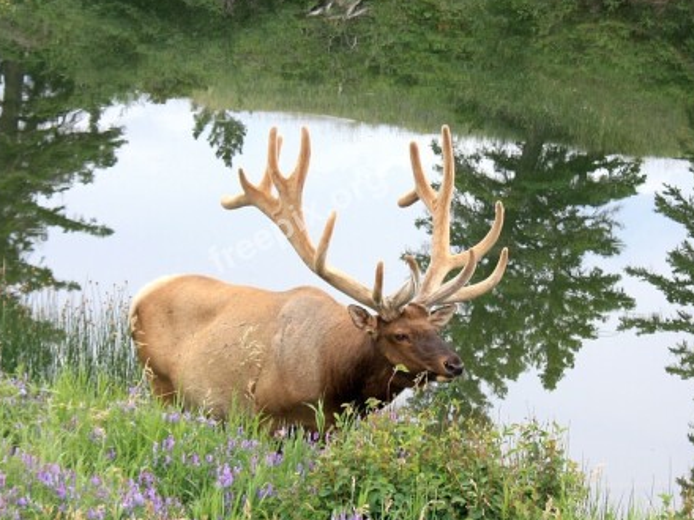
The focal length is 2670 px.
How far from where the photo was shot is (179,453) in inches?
538

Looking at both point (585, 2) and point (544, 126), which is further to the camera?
point (585, 2)

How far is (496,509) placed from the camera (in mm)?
12889

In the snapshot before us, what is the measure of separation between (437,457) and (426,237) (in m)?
17.9

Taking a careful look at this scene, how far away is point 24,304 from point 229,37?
34.3m

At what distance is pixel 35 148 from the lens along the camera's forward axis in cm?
3477

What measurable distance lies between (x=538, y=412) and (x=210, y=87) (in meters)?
25.3

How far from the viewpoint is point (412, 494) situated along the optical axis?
12.8 m

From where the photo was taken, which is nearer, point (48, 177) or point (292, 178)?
point (292, 178)

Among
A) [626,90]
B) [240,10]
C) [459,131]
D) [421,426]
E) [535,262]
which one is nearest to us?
[421,426]

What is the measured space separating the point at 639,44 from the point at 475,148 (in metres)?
20.9

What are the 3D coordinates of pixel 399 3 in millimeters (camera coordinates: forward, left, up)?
(70476, -1396, 6770)

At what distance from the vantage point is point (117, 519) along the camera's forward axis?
1149cm

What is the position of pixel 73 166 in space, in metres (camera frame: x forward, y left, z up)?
(34.15, 3.51, 1.20)

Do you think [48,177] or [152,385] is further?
[48,177]

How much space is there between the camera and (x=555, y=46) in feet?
196

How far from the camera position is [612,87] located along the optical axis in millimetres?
51571

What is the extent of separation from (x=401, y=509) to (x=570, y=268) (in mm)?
17032

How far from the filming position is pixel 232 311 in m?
17.9

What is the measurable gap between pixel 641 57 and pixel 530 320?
105 feet

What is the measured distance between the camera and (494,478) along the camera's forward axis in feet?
42.8

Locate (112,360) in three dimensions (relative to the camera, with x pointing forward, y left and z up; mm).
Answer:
(20520, 1803, -771)

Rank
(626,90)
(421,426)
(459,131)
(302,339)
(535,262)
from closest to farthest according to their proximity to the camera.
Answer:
(421,426), (302,339), (535,262), (459,131), (626,90)
